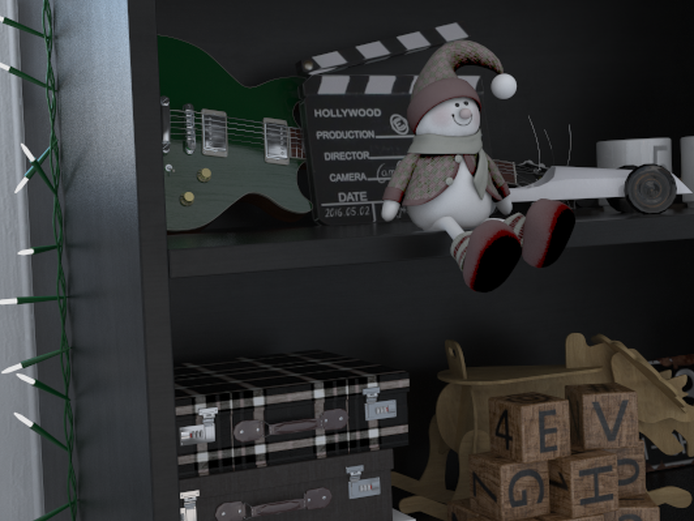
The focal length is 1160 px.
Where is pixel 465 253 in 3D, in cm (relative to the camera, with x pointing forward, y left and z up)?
(81, -8, 0)

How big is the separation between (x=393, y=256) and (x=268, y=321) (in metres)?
0.35

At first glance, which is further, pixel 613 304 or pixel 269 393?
pixel 613 304

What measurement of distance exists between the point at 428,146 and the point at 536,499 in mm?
343

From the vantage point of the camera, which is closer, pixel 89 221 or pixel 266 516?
pixel 89 221

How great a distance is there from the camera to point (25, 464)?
3.53 feet

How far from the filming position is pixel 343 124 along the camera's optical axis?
3.60 ft

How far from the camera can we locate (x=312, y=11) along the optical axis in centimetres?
117

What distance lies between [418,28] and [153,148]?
54 cm

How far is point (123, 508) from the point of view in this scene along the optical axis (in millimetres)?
821

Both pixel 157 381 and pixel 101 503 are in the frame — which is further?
pixel 101 503

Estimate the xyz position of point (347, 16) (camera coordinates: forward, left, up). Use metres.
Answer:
(1.18, 0.00, 0.25)

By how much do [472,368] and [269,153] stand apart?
1.04 feet

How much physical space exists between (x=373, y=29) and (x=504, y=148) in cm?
20

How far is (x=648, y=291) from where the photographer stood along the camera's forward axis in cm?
138

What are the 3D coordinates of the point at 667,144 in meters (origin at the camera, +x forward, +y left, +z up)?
(1.10, -0.30, 0.11)

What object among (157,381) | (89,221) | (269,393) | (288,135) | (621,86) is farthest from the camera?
(621,86)

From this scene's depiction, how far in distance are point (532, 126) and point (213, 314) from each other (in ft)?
1.39

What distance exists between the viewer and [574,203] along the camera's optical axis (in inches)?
49.5

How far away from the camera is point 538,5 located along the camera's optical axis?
50.9 inches

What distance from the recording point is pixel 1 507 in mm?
1068

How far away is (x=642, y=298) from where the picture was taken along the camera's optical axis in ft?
4.51

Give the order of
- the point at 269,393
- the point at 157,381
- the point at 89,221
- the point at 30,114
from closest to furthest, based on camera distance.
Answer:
the point at 157,381
the point at 89,221
the point at 269,393
the point at 30,114
